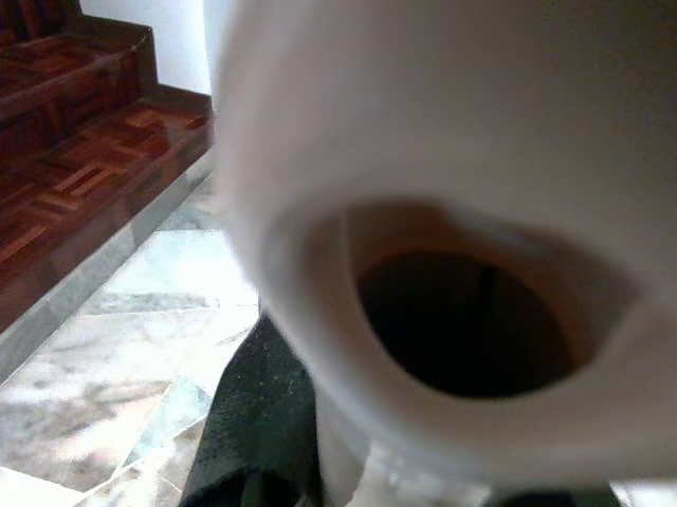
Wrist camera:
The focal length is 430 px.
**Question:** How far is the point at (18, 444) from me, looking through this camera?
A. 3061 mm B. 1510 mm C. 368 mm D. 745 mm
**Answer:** D

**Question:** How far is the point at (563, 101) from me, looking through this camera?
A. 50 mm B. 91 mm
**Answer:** A

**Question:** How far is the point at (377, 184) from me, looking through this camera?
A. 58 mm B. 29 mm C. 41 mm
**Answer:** A

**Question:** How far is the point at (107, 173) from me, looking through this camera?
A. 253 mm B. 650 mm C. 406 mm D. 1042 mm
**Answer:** D

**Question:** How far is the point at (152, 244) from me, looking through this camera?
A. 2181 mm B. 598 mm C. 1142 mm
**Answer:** C

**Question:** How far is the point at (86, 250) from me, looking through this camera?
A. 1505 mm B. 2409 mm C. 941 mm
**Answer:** C

